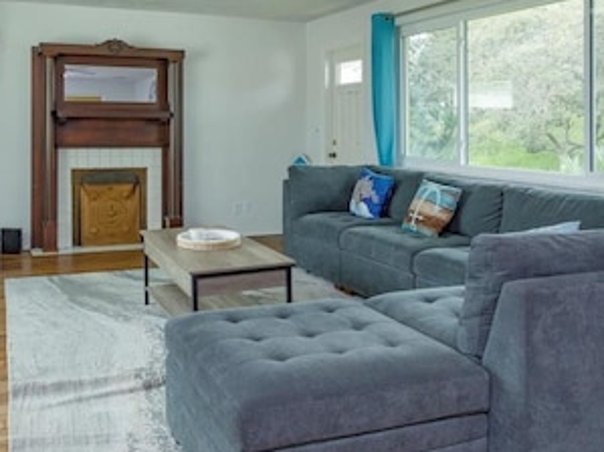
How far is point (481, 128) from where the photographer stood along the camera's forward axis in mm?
5071

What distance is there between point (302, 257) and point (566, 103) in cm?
224

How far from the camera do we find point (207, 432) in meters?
2.06

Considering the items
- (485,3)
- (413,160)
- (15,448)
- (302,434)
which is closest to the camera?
(302,434)

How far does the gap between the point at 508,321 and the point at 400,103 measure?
3971 millimetres

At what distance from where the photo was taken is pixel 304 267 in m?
5.27

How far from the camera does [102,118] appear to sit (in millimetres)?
6008

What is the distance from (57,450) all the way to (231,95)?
4.98m

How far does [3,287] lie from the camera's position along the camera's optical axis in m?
4.61

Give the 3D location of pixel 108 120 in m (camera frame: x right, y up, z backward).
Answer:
(-1.92, 1.04, -6.05)

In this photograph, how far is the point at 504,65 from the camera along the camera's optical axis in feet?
15.8

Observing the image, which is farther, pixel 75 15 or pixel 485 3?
pixel 75 15

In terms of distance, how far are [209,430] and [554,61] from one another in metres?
3.57

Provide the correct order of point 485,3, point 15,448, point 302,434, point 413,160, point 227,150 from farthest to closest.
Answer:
point 227,150, point 413,160, point 485,3, point 15,448, point 302,434

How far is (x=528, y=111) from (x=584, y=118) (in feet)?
1.56

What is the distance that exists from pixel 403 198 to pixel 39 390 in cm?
306

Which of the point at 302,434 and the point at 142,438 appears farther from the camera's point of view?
the point at 142,438

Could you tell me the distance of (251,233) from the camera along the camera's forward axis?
7.09 meters

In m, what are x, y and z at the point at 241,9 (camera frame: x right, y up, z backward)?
(-0.62, 2.21, -6.27)

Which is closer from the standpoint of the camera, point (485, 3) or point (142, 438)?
point (142, 438)

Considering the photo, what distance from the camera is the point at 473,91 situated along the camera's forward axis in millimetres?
5121

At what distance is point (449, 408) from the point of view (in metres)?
2.07

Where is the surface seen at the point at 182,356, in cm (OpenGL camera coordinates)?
(-42, -45, -225)
